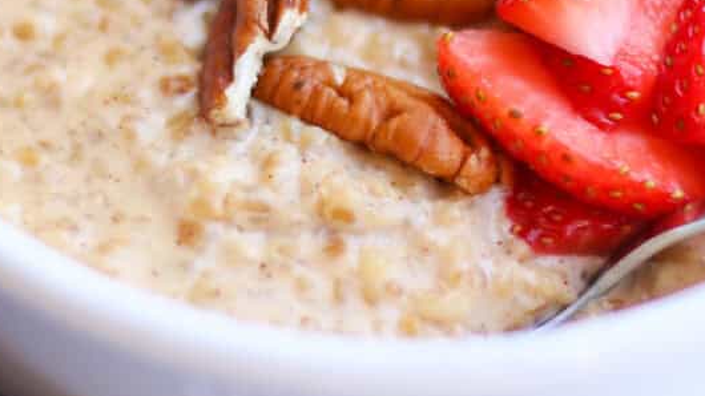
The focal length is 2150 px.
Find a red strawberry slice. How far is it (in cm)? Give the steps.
Location: (559, 129)
Endpoints: (439, 49), (679, 203)
Apparent size = sqrt((679 - 439)^2 + (203 - 49)^2) = 285 px
Physical size: about 2.8 cm
Depth = focal length * physical size / apparent size = 2150 * 2.8 / 285 = 21.1 cm
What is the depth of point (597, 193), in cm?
21.1
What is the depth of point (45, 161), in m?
0.218
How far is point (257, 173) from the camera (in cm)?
21.6
